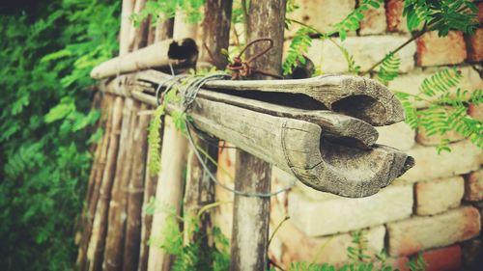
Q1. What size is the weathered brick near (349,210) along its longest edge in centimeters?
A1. roughly 22.3 cm

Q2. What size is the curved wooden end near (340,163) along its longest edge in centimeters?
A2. roughly 10.9 cm

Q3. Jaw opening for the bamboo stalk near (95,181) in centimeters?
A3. roughly 4.2 cm

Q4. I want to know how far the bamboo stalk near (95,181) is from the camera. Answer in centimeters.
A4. roughly 139.8 cm

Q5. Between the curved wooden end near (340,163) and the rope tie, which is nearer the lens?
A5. the curved wooden end

